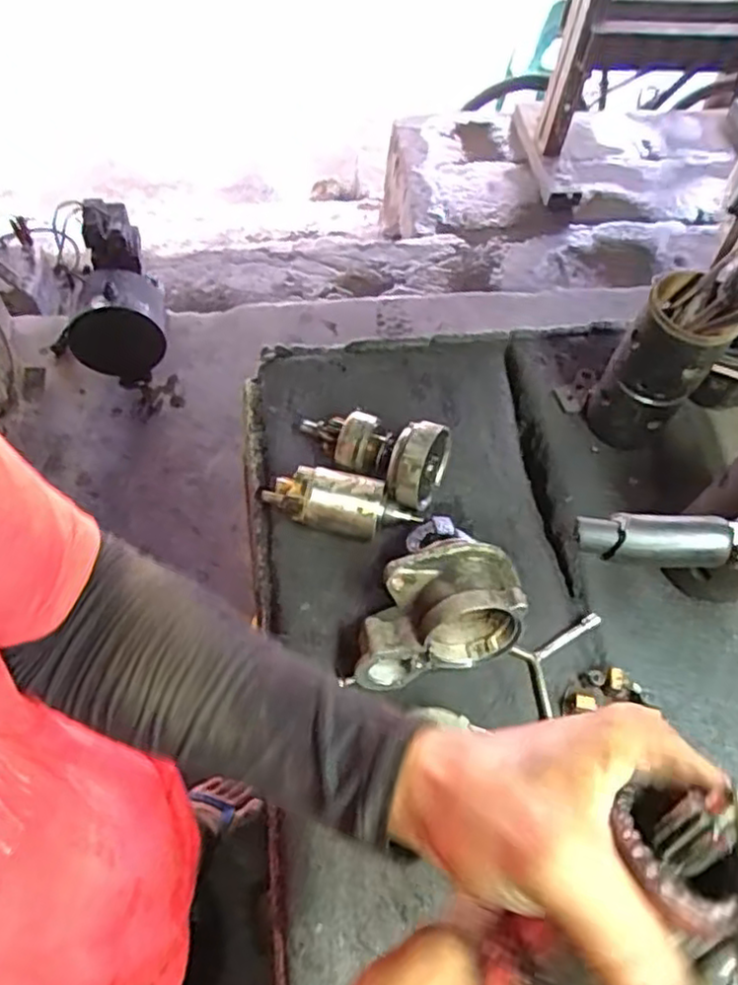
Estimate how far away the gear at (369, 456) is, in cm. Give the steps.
Opposite edges: (298, 429), (447, 465)
Physical size ~ 14.4 cm
Apparent size = sqrt((447 - 298)**2 + (465 - 429)**2) = 153 px
Focal length ~ 700 px
Depth = focal length * physical size / apparent size = 700 * 14.4 / 153 = 65.9 cm
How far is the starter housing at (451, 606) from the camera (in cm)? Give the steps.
Opposite edges: (363, 622), (522, 622)
Physical size ~ 13.3 cm
Apparent size = 522 - 363 = 159 px
Depth = focal length * physical size / apparent size = 700 * 13.3 / 159 = 58.6 cm
